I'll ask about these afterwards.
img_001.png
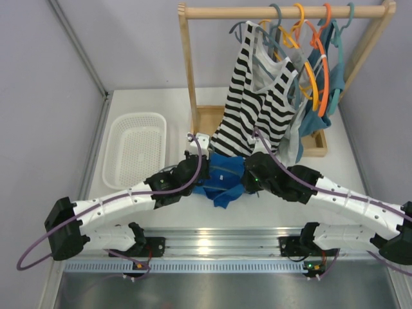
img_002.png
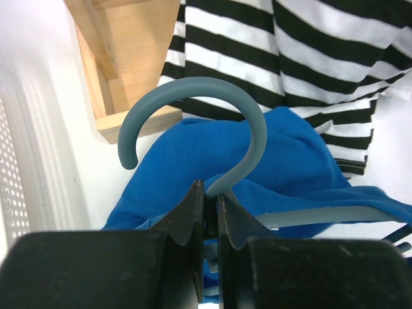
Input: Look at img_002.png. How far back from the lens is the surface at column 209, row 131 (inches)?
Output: 11.0in
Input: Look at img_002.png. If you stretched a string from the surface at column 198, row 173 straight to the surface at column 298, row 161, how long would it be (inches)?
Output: 4.3in
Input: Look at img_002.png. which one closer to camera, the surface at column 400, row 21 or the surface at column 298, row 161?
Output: the surface at column 400, row 21
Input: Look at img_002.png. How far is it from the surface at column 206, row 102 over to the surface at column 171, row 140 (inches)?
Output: 2.3in
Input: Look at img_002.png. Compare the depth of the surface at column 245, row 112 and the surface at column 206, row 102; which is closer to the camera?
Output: the surface at column 245, row 112
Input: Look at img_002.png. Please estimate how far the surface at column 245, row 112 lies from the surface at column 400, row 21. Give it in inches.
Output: 8.3in
